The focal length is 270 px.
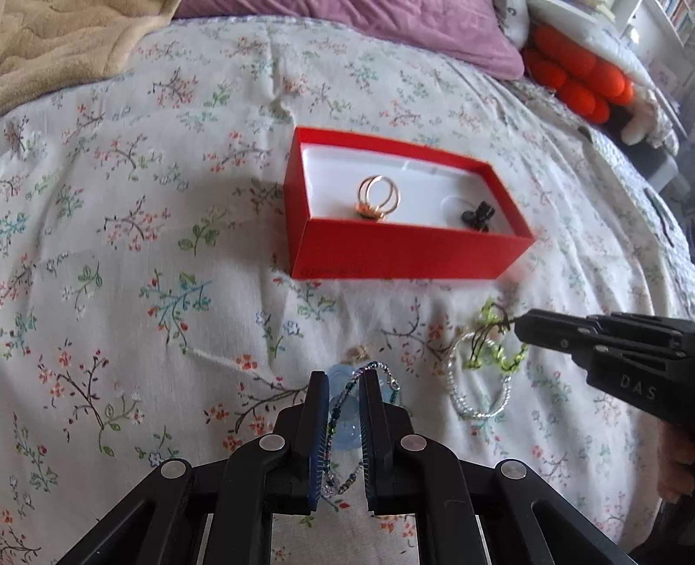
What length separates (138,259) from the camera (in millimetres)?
174

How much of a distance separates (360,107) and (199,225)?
24.1 cm

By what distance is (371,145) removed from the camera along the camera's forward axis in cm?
22.6

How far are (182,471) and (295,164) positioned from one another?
0.617 feet

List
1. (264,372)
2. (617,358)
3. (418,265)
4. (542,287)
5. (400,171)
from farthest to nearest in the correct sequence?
1. (542,287)
2. (400,171)
3. (418,265)
4. (264,372)
5. (617,358)

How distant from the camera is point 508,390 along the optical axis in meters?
0.209

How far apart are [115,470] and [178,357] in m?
0.075

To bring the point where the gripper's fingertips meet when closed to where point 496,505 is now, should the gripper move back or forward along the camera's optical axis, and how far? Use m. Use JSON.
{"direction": "back", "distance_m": 0.072}

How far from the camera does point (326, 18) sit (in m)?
0.432

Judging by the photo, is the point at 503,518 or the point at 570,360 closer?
the point at 503,518

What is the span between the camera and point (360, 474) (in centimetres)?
15.5

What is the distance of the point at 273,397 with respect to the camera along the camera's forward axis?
16.2 centimetres

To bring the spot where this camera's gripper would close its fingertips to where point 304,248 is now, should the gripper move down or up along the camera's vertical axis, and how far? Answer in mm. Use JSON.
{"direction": "up", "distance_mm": 60}

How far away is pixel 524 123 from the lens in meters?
0.424

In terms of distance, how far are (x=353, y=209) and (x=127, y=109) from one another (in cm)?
29.2

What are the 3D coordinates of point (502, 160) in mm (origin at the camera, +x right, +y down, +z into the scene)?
(206, -176, 365)

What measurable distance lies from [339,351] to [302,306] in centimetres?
3.6

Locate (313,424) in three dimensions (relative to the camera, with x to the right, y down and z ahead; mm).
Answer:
(-10, 38, 85)

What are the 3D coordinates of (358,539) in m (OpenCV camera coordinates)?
(0.005, 0.129, 0.131)

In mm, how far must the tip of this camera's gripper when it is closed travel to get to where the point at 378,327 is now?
77

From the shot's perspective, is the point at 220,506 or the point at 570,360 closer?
the point at 220,506

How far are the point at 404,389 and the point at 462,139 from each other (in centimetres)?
33.1

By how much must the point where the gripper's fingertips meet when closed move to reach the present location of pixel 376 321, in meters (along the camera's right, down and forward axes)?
(0.019, -0.016, 0.075)

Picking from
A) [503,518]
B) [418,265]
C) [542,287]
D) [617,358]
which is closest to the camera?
[503,518]

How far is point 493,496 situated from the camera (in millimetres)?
60

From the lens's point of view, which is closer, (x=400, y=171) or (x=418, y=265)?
(x=418, y=265)

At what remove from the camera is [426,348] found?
0.672ft
